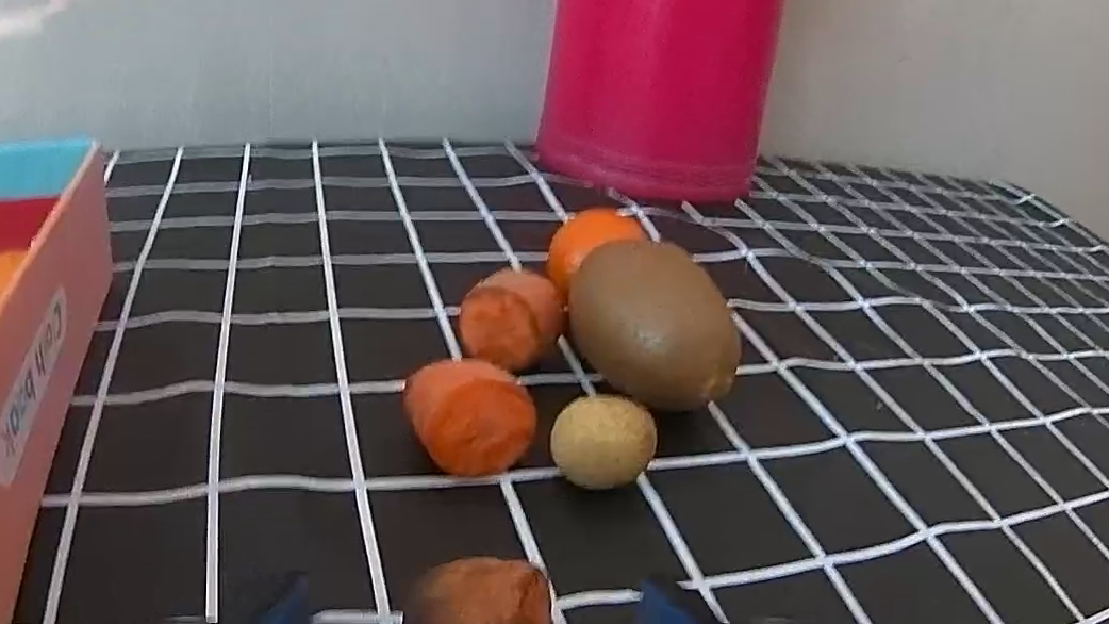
Query: To head to the kiwi, should the small round yellowish fruit near (602, 443) move down or up in the image?
A) up B) down
Result: A
Query: Is the small round yellowish fruit near (602, 443) thinner than 4.8cm across?
A) No B) Yes
Result: B
